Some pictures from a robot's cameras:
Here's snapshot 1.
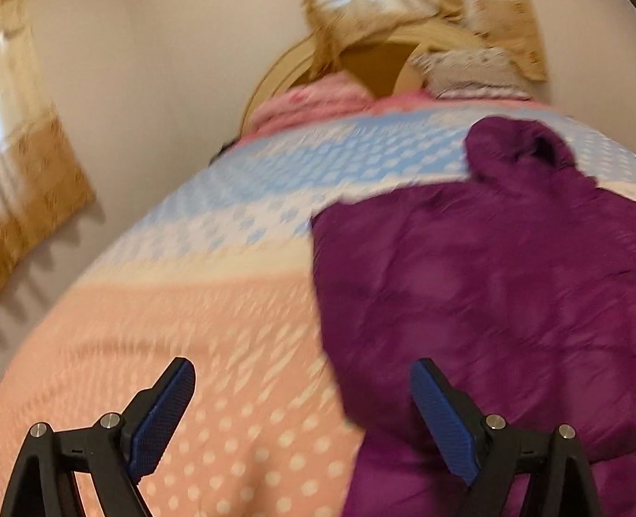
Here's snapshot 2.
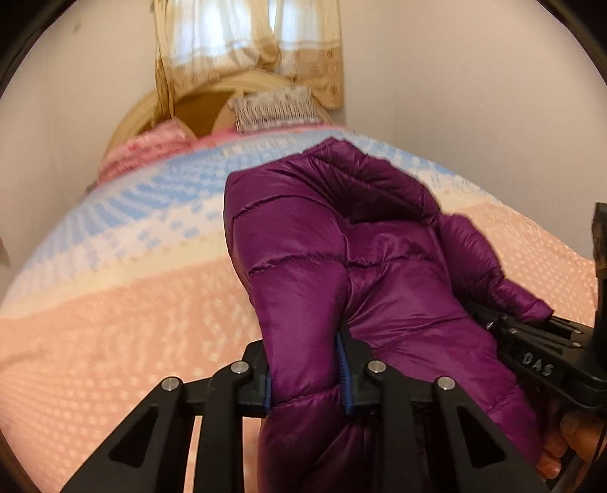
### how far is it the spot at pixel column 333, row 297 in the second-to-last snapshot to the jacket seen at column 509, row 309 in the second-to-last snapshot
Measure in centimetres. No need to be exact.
13 cm.

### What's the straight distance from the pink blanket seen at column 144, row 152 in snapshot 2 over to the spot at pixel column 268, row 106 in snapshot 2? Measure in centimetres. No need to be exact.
83 cm.

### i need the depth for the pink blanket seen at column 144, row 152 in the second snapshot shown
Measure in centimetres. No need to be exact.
97 cm.

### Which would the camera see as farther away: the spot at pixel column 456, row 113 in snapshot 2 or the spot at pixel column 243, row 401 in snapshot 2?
The spot at pixel column 456, row 113 in snapshot 2.

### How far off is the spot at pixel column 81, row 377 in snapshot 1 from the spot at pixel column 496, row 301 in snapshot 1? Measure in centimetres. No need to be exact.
43 cm.

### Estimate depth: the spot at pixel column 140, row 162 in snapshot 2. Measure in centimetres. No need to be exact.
97 cm.

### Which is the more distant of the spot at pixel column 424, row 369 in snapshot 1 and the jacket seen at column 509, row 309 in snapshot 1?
The jacket seen at column 509, row 309 in snapshot 1.

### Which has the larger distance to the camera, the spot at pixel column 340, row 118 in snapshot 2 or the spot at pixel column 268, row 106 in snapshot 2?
The spot at pixel column 340, row 118 in snapshot 2.

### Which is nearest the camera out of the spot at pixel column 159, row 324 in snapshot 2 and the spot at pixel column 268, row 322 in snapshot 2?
The spot at pixel column 268, row 322 in snapshot 2.

